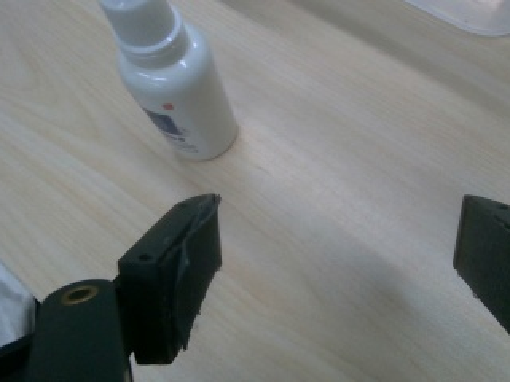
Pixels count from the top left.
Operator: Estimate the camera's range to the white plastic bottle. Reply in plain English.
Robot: The estimated depth of the white plastic bottle from the camera is 4.1 inches.
